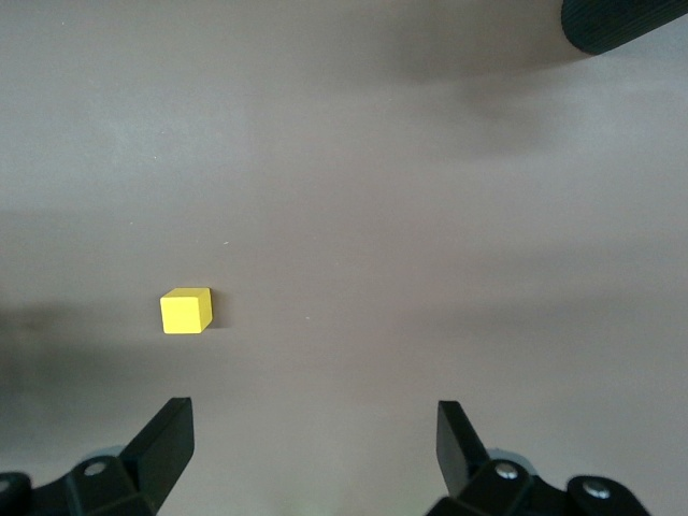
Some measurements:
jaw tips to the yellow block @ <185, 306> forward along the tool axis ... 0.365 m.
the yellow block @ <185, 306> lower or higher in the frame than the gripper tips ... Higher.
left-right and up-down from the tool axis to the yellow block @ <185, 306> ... Left: 0.192 m; down: 0.043 m.
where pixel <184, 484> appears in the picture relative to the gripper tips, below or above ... Below.
